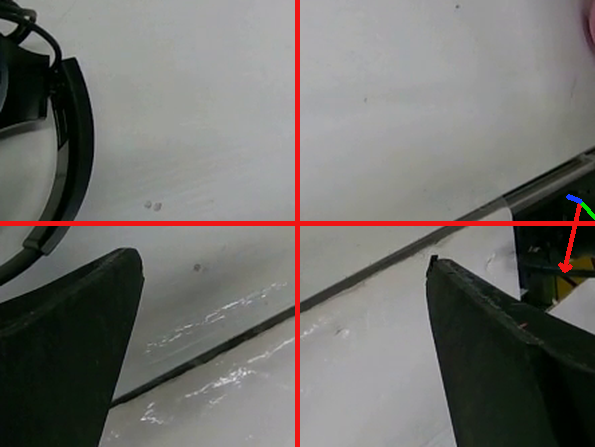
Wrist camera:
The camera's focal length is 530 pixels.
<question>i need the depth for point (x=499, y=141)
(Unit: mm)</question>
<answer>Roughly 460 millimeters.</answer>
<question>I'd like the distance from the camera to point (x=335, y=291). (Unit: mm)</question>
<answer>The depth is 345 millimeters.</answer>
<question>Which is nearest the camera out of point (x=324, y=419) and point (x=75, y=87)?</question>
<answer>Point (x=75, y=87), by the look of it.</answer>
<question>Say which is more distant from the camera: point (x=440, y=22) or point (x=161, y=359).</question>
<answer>Point (x=440, y=22) is further.</answer>
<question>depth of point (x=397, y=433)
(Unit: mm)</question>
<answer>Approximately 389 millimeters.</answer>
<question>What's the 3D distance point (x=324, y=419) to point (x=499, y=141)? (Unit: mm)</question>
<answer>They're about 281 millimeters apart.</answer>
